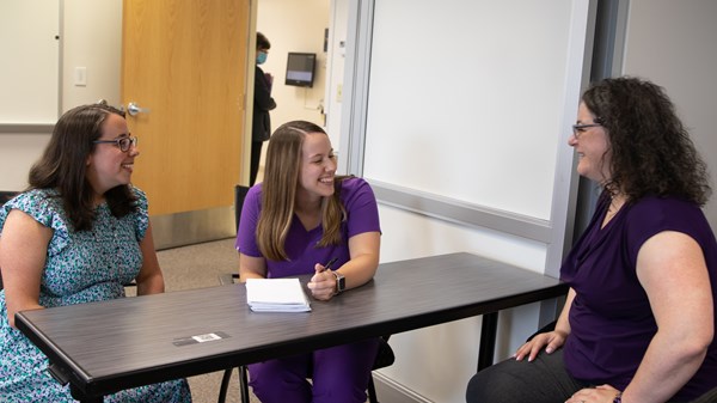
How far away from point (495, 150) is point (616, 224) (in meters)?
0.84

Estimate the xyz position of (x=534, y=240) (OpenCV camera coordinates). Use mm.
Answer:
(586, 131, 2553)

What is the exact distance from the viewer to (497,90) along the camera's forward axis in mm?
2662

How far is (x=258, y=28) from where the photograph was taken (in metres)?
9.83

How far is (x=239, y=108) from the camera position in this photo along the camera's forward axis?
571 cm

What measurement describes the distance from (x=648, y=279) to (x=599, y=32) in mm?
991

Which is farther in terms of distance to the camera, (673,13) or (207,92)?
(207,92)

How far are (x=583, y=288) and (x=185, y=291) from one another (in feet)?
3.51

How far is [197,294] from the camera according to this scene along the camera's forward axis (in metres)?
2.10

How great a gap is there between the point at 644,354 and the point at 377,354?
0.91 meters

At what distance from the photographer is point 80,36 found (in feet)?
15.9

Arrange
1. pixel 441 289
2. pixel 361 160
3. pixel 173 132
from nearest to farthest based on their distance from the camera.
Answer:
pixel 441 289 < pixel 361 160 < pixel 173 132

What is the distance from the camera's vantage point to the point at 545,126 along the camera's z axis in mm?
2523

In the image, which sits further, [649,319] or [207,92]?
[207,92]

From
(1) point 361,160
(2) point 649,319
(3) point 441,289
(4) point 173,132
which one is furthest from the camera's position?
(4) point 173,132

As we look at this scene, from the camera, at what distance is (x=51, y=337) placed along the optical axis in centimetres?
167

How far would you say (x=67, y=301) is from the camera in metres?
2.08

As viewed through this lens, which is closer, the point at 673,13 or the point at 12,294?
the point at 12,294

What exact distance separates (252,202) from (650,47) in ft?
4.44

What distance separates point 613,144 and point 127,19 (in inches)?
148

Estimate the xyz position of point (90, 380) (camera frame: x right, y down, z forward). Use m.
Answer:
(-0.51, 0.34, 1.46)

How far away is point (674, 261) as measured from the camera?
1.70m

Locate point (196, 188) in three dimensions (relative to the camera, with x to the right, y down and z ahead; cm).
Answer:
(-116, -9, 550)
